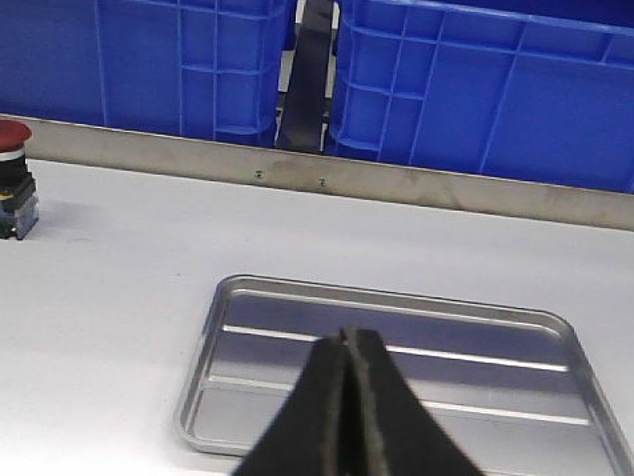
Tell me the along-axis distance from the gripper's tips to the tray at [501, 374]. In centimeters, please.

That'd be 24.0 cm.

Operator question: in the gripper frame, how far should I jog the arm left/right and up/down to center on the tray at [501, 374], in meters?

You'd move 0.096 m right and 0.165 m down.

